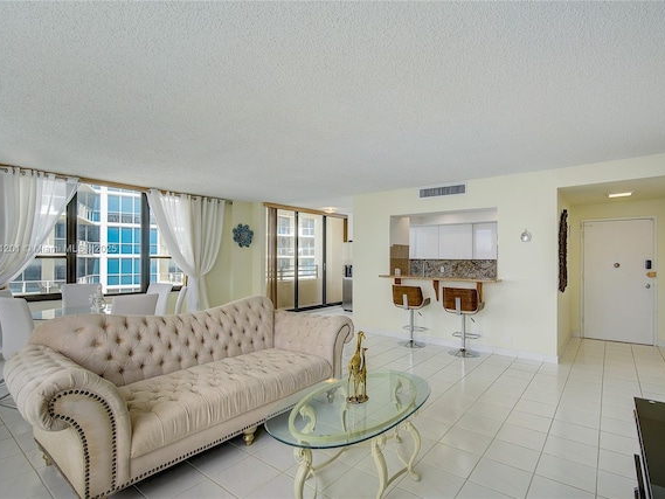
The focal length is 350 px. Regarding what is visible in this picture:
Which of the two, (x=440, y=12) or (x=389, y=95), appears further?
(x=389, y=95)

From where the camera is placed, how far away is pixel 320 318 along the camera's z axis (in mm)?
3477

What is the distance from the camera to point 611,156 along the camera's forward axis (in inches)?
151

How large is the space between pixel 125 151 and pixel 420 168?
346 cm

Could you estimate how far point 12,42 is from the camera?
1.94m

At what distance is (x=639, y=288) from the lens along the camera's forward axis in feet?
17.6

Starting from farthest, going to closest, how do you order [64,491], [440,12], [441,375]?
[441,375] > [64,491] > [440,12]

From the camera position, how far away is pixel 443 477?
2.13 metres

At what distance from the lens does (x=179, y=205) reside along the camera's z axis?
6.44 metres

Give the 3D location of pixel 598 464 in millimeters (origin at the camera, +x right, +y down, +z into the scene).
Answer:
(1739, 1402, 2236)

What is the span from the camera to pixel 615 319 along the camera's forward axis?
5.57 m

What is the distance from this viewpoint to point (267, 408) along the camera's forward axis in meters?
2.56

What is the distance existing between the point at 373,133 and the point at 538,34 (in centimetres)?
161

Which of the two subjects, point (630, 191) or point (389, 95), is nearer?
point (389, 95)

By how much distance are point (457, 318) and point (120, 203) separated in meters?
5.79

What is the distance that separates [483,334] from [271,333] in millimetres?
3200

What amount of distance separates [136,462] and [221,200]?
575 cm

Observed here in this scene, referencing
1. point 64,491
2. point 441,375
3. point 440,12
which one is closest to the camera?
point 440,12

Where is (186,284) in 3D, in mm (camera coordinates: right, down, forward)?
(-2763, 666, 6715)

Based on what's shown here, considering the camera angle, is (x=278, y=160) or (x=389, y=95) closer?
(x=389, y=95)

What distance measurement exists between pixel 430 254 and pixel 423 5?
5.25 m

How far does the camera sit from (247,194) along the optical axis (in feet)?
21.8

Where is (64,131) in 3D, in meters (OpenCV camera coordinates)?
(-2.47, -1.09, 3.30)
